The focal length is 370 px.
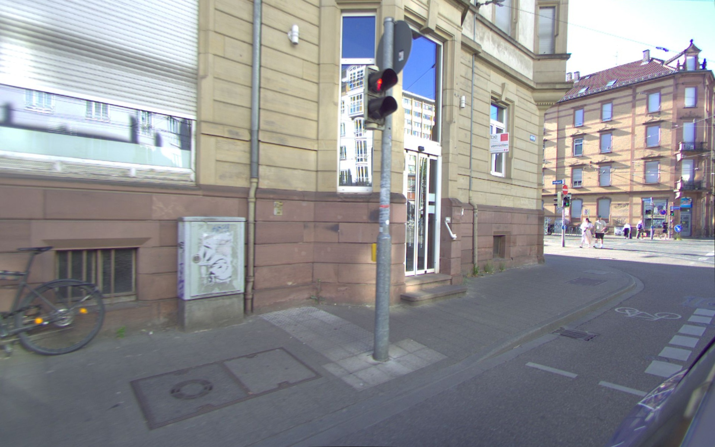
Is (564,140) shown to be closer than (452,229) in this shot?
No

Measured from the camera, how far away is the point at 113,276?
4.39m

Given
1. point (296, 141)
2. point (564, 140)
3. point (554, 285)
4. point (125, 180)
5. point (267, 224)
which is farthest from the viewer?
point (564, 140)

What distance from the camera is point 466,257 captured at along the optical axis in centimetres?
891

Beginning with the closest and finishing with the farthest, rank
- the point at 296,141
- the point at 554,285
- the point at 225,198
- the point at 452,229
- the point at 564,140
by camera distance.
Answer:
1. the point at 225,198
2. the point at 296,141
3. the point at 452,229
4. the point at 554,285
5. the point at 564,140

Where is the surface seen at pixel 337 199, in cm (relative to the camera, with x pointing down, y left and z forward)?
(-31, 25, 596)

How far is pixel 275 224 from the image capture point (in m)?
5.52

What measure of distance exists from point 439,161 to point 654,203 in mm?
36904

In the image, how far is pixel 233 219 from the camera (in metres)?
5.19

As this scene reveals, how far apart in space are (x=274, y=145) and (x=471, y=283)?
16.8 ft

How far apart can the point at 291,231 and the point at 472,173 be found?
213 inches

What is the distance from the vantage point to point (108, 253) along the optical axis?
4.29m

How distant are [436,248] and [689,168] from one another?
4584 centimetres

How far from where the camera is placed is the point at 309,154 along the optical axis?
19.7 feet

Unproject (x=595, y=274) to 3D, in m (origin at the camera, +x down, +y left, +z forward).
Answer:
(1.42, -6.52, 9.94)

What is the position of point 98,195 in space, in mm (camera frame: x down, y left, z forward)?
(-262, 2842, 4134)

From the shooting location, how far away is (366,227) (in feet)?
19.5

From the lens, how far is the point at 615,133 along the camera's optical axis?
4313 cm

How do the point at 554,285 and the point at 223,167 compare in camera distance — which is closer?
the point at 223,167

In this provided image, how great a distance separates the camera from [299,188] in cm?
586

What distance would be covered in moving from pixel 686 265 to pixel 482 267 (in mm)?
8131

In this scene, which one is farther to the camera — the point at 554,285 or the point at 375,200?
the point at 554,285

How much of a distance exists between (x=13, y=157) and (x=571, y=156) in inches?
2133
